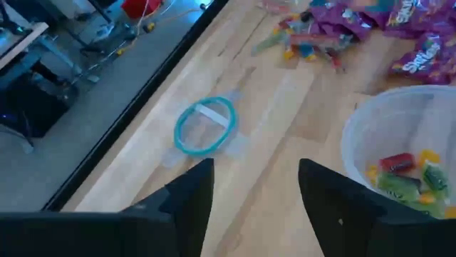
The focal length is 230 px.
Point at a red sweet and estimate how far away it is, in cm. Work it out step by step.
Pixel: (397, 163)
Edges: (395, 156), (399, 173)
Size in pixels = √((399 - 395)² + (173 - 156)²) = 17 px
True size ≈ 1.6 cm
Depth = focal length × true size / size in pixels = 230 × 1.6 / 17 = 21.6 cm
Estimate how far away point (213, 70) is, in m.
0.428
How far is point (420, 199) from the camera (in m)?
0.198
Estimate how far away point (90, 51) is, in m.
2.435
